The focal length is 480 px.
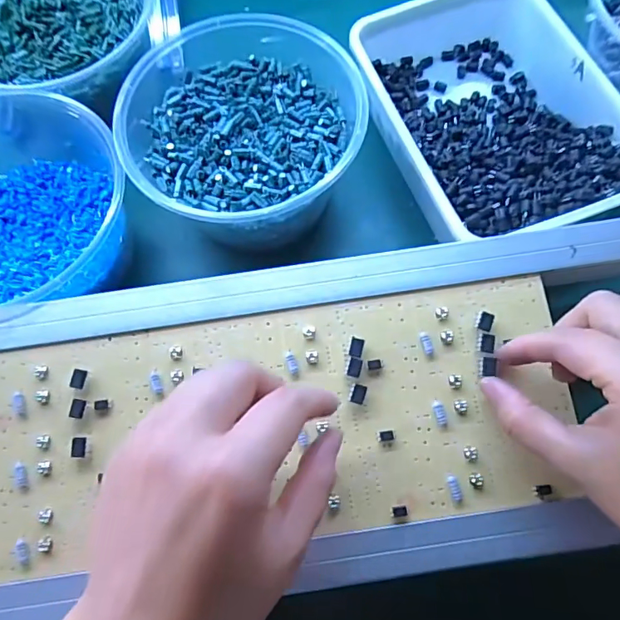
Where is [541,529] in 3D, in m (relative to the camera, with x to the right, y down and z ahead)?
(0.107, 0.102, 0.222)

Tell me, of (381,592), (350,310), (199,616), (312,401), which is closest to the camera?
(199,616)

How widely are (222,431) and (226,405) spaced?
0.034 feet

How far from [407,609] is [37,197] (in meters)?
0.347

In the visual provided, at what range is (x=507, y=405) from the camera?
213mm

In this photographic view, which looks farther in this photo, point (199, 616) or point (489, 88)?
point (489, 88)

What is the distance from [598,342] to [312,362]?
0.406ft

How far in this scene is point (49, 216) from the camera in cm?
31.5

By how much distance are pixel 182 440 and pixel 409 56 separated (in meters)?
0.347

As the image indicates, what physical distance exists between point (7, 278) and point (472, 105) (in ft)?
1.144

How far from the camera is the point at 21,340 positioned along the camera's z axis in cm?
23.9

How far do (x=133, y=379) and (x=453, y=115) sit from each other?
11.60 inches

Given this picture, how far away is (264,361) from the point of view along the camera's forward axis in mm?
241

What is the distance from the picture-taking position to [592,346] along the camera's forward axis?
0.186 meters

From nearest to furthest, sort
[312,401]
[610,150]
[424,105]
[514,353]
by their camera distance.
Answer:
[312,401], [514,353], [610,150], [424,105]

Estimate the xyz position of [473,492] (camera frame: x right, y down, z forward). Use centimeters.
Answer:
(7.7, 8.7, 22.7)

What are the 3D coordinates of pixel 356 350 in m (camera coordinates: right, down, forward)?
(0.023, 0.020, 0.236)

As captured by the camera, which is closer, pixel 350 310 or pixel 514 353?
pixel 514 353

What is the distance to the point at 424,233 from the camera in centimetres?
34.2

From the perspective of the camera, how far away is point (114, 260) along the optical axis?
30.0 cm

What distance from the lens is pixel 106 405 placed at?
0.778ft

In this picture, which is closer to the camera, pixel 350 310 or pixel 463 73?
pixel 350 310

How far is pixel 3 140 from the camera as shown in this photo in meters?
0.371
